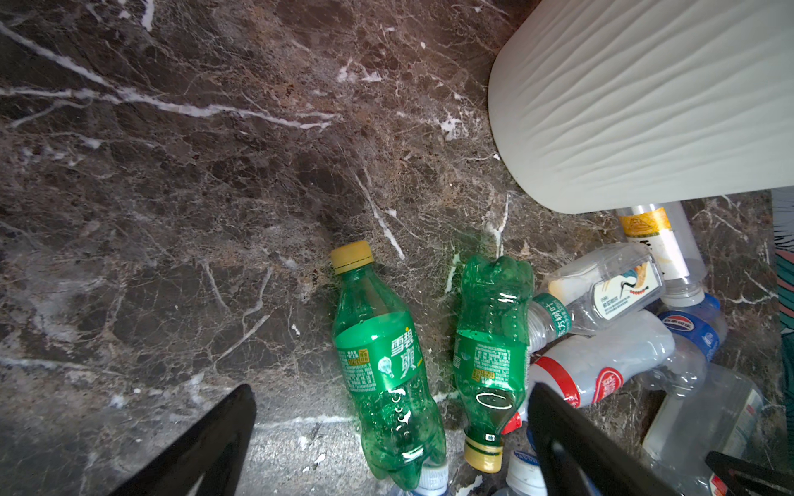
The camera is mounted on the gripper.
Q: Robot self-check: advance 9.6 cm in gripper direction; still short of the green bottle seen at (x=376, y=342)? True or false?
A: False.
Q: How far must the fingertips go to be at the blue label seen at (x=682, y=323) (cm)? Leave out the unit.
A: 42.3
Q: Measure the gap from the fingertips to the yellow label seen at (x=643, y=224). Measure in cm. Leave out the unit.
A: 39.8
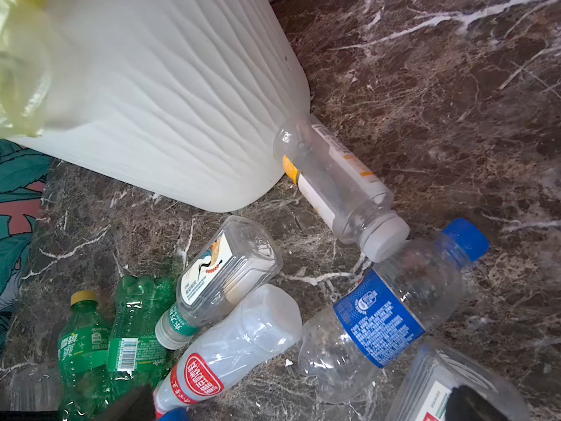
Q: Robot self-check: advance 37 cm in gripper direction; still short of the yellow label seen at (x=291, y=168)? True or false?
A: False.
Q: How far must the fingertips go to be at the blue label seen at (x=378, y=322) (cm)? Leave out the unit.
A: 12.2
Q: Measure the gap from the fingertips to the blue-capped bottle seen at (x=407, y=295). Measure in cm. Leave out the unit.
A: 12.8
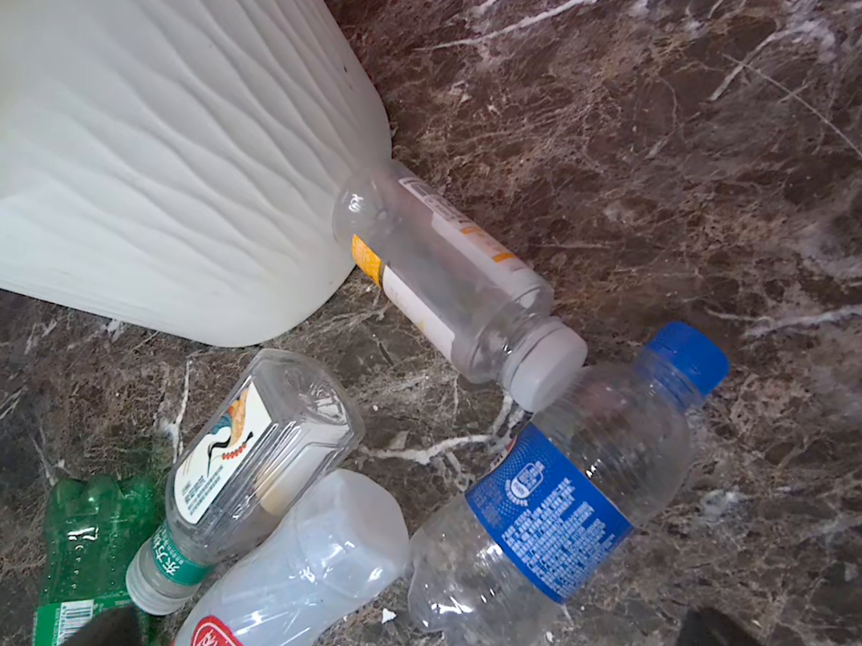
Q: Robot self-check: advance 4.8 cm in gripper direction; still short of the blue-labelled bottle seen at (x=590, y=475)? True or false?
A: True.
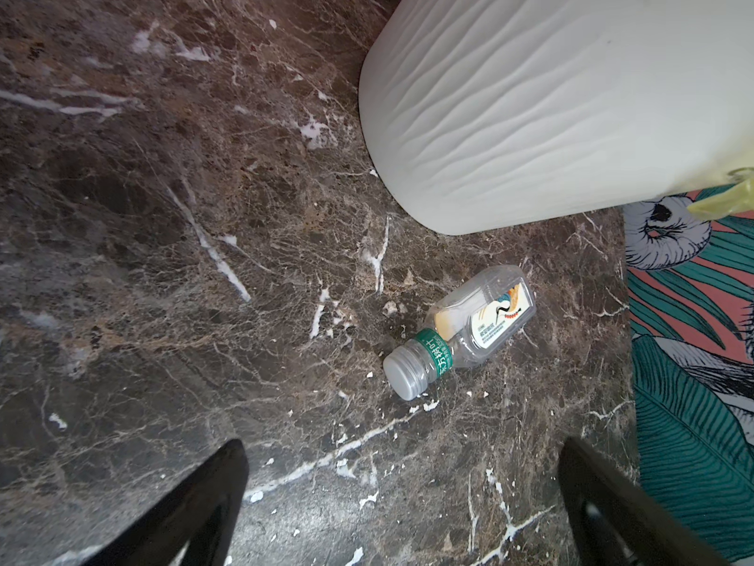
Q: Robot self-check: advance 8 cm in gripper direction; still short of the bottle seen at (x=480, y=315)? True or false?
A: True.
